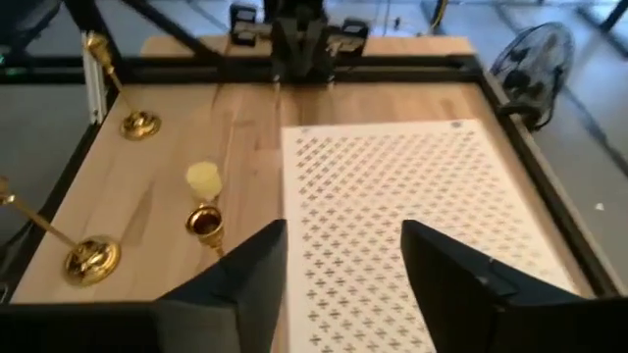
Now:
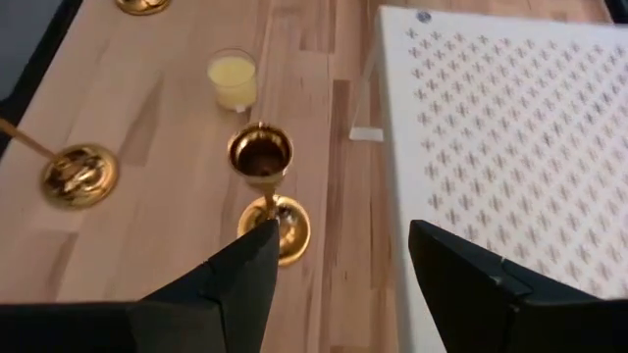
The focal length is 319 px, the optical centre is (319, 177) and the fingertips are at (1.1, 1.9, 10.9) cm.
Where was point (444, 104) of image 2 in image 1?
[316, 181]
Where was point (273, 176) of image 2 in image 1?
[212, 232]
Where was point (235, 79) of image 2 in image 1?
[204, 178]
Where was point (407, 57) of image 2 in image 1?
[295, 156]
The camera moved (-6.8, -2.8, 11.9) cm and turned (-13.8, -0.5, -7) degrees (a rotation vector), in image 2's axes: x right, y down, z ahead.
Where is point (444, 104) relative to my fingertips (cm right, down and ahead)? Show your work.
In image 1: (316, 181)
Lens distortion: small
Corrected for the turn = (316, 181) rotated by (13.8, 0.5, 7) degrees = (323, 103)
Parallax in x = 323 - 444 = -121 px
Pixels from centre = 323 - 319 = 4 px
Depth = (focal length × move right - pixels from centre × move ahead) / parallax = (319 × (-6.8) - 4 × 11.9) / (-121) = (-2169.2 - 47.6) / (-121) = -2216.8 / (-121) = 18.3 cm
Right of the camera = (x - centre x) × depth / focal length = (444 - 319) × 18.3 / 319 = 7.2 cm
Down from the camera = (y - centre y) × depth / focal length = (104 - 177) × 18.3 / 319 = -4.2 cm
Offset = (right, down, depth) - fingertips = (7.2, -4.2, 18.3) - (1.1, 1.9, 10.9) = (6.1, -6.1, 7.4) cm
Is that point where the fingertips would close? no
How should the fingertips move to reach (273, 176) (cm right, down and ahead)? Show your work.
In image 1: (212, 232)
Lens distortion: small
Corrected for the turn = (212, 232) rotated by (13.8, 0.5, 7) degrees = (215, 142)
Parallax in x = 215 - 273 = -58 px
Pixels from centre = 215 - 319 = -104 px
Depth = (focal length × move right - pixels from centre × move ahead) / parallax = (319 × (-6.8) - (-104) × 11.9) / (-58) = (-2169.2 - (-1237.6)) / (-58) = -931.6 / (-58) = 16.1 cm
Right of the camera = (x - centre x) × depth / focal length = (273 - 319) × 16.1 / 319 = -2.3 cm
Down from the camera = (y - centre y) × depth / focal length = (176 - 177) × 16.1 / 319 = -0.1 cm
Offset = (right, down, depth) - fingertips = (-2.3, -0.1, 16.1) - (1.1, 1.9, 10.9) = (-3.4, -2.0, 5.2) cm
Is that point where the fingertips would close? no
